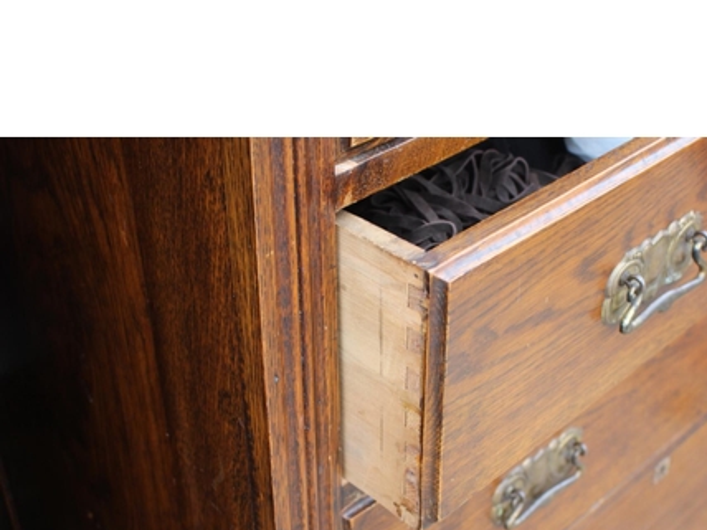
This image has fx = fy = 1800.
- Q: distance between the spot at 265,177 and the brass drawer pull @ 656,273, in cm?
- 31 cm.
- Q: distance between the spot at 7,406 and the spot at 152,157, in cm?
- 40 cm.
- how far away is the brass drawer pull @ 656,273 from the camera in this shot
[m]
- 1.22 m.
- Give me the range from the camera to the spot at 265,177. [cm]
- 104 cm.
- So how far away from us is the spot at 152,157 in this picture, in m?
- 1.11 m.
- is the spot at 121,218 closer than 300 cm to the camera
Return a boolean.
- True
